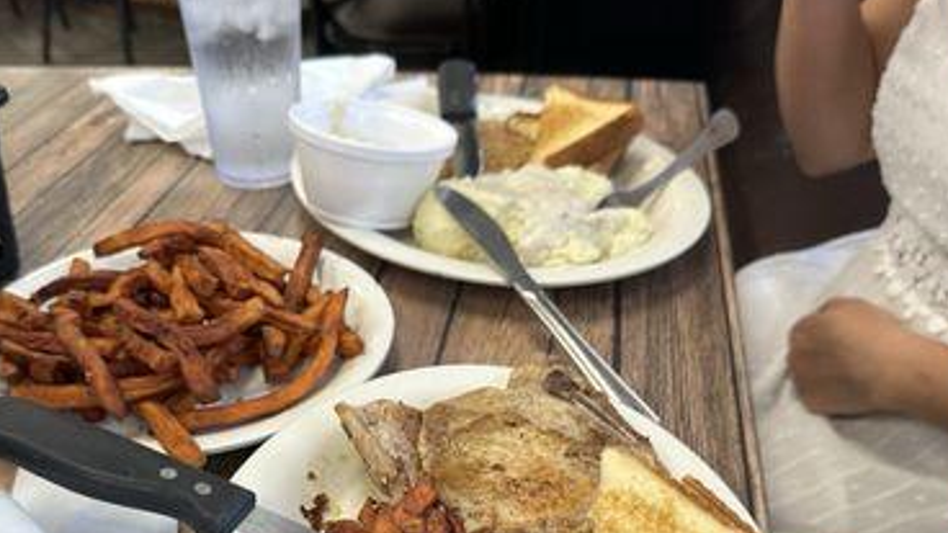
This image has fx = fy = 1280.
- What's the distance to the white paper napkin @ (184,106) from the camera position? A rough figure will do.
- 923 mm
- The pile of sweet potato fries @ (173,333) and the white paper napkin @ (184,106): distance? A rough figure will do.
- 383 mm
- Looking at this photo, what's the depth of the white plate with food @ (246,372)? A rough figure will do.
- 630 mm
